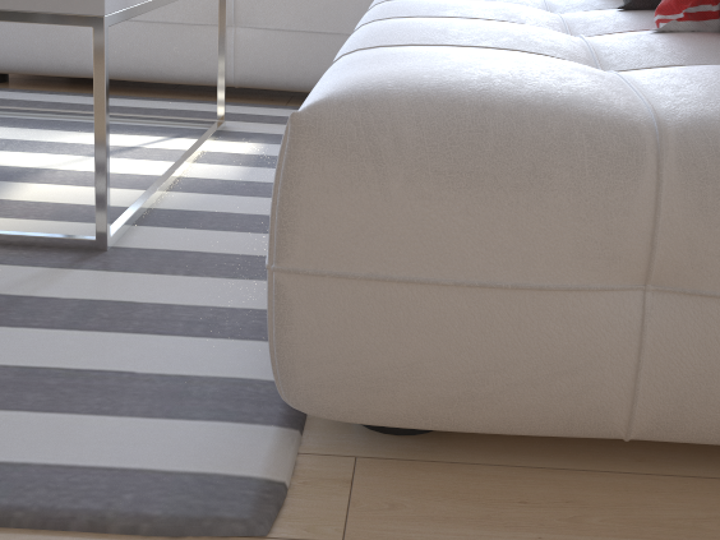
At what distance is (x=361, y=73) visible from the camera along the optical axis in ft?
4.33

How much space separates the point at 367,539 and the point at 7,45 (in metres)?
2.60

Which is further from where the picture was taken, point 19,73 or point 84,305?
point 19,73

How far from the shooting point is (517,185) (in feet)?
3.88

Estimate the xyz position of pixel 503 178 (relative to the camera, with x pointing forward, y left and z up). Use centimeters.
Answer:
(118, -15, 10)

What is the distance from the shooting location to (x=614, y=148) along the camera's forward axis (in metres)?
1.19

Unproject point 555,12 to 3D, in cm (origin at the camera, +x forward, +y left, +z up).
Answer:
(245, -43, 57)

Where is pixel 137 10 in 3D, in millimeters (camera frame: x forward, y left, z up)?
(2042, 400, 467)

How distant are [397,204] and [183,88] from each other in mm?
2523

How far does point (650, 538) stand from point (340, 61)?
75cm

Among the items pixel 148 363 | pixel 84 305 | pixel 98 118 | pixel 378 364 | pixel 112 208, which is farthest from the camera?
pixel 112 208

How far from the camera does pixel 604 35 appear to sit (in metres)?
2.01

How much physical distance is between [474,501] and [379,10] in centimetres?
119

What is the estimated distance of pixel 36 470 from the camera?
4.12 feet

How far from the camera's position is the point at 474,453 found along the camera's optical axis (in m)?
1.35

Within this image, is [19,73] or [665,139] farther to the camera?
[19,73]

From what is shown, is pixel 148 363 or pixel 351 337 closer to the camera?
pixel 351 337

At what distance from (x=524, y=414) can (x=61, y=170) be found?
1511 millimetres

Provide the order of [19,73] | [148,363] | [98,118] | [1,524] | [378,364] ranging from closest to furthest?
1. [1,524]
2. [378,364]
3. [148,363]
4. [98,118]
5. [19,73]

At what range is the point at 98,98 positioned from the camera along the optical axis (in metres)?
1.89

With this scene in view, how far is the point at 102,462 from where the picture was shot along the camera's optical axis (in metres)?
1.28

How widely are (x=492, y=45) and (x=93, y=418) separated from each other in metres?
0.77

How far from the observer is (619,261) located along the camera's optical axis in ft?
3.95
